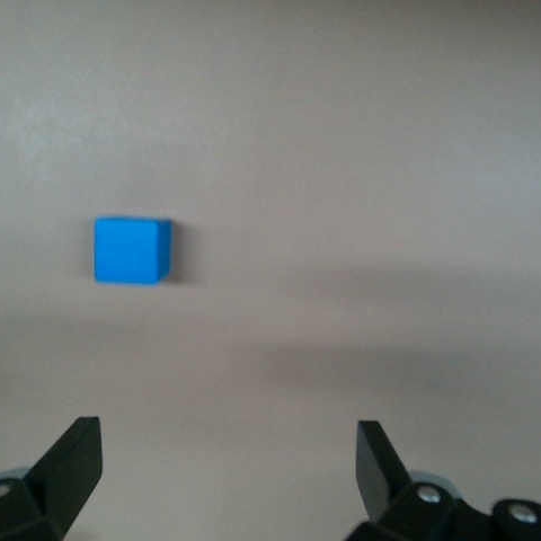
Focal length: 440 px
Set the gripper width for the blue block: how wide is it? In cm, please. Answer in JSON. -> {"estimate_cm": 5.8}
